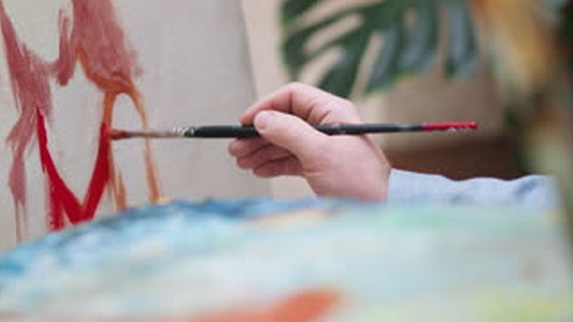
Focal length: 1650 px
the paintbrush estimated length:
0.24 m
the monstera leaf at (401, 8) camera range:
1.84 m
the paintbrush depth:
1.07 m
